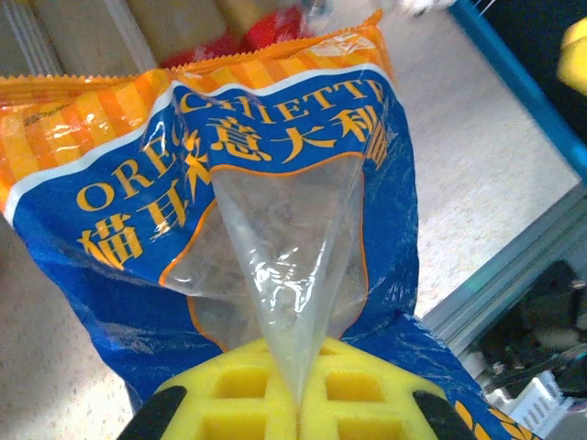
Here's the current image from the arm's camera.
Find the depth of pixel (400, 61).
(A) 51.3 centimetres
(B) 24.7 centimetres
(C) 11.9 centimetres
A
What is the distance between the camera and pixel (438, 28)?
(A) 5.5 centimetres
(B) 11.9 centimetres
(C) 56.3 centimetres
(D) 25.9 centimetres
C
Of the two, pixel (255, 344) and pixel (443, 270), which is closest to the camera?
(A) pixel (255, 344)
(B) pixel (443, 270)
A
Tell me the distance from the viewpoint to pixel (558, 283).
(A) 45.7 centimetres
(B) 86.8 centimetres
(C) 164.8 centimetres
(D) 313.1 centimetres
A
